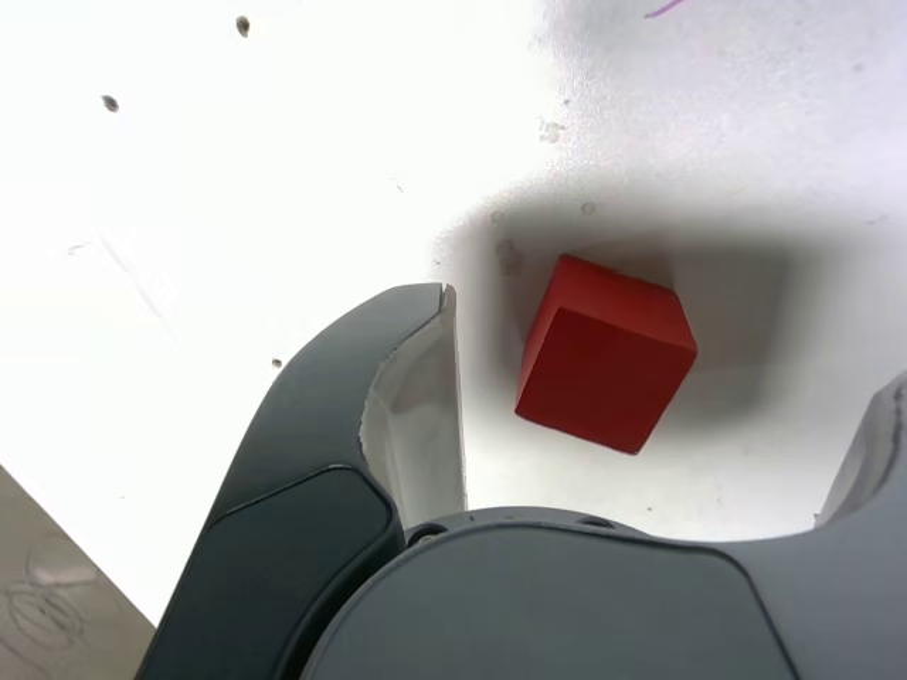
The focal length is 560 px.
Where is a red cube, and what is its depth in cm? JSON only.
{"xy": [610, 353], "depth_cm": 15.0}
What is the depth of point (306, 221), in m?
0.192
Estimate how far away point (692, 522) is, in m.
0.227
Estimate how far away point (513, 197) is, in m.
0.174
